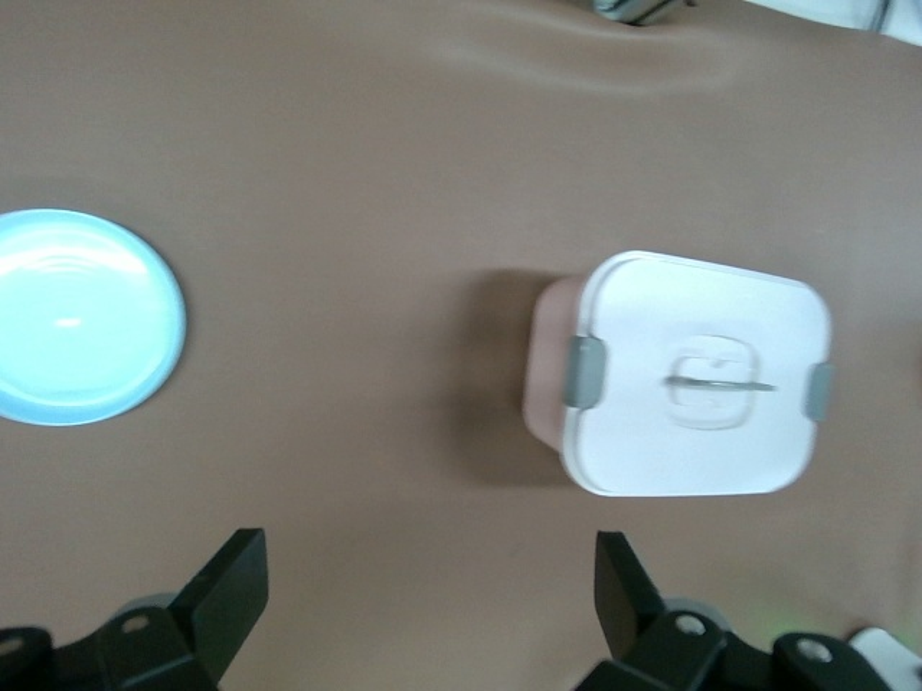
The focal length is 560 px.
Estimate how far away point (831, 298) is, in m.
0.84
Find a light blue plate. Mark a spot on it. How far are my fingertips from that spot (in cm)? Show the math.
Where the fingertips would meet: pixel (430, 562), depth ≈ 16.4 cm
Light blue plate: pixel (91, 301), depth ≈ 49.4 cm
Ahead = object depth − fingertip depth = 49.4 − 16.4 = 33.0 cm
Right of the fingertips ≈ -32.3 cm
Down from the fingertips ≈ -10.7 cm
Straight-line distance = √(ahead² + right² + down²) = √(33.0² + (-32.3)² + (-10.7)²) = 47.4 cm
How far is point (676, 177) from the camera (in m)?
0.71
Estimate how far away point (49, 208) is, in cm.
47.9
